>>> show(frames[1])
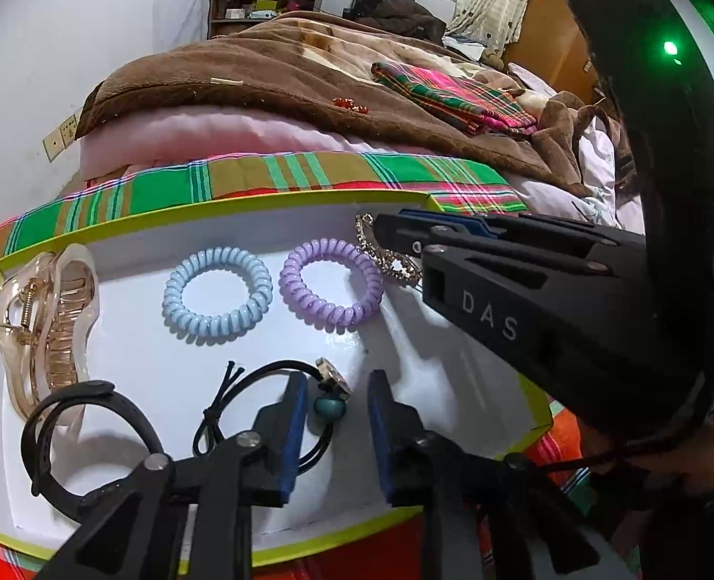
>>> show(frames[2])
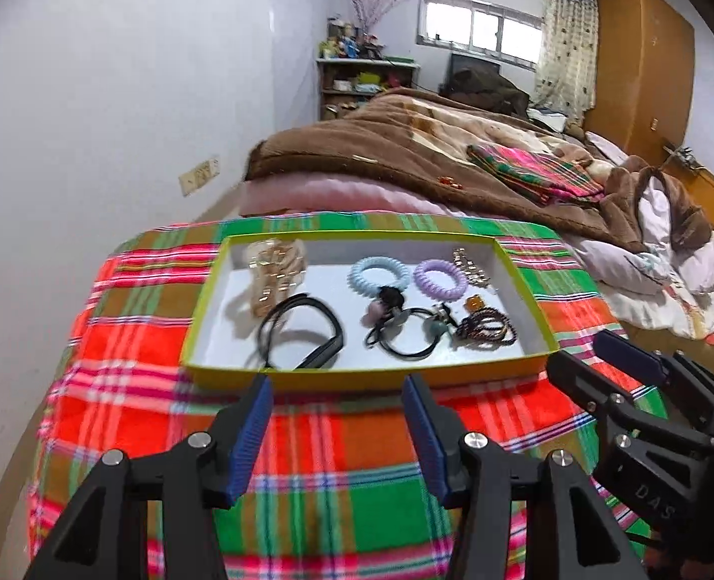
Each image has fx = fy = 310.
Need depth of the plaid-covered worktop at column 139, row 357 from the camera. Close to 20.5 centimeters.
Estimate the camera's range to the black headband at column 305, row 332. Close to 24.2 centimeters.
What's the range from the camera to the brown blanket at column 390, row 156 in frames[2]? About 53.9 centimeters from the camera.
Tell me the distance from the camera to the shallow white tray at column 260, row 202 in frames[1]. It's about 14.8 centimeters away.
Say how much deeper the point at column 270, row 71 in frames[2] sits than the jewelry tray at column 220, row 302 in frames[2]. That's about 106.7 centimeters.
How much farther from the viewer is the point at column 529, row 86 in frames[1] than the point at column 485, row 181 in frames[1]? About 95.6 centimeters.
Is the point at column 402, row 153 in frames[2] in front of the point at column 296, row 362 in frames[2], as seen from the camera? No.
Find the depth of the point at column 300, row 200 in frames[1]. The point at column 300, row 200 in frames[1] sits about 15.6 centimeters away.
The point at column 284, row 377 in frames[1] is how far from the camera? 13.0 centimeters or so.
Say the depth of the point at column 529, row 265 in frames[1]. About 8.1 centimeters.
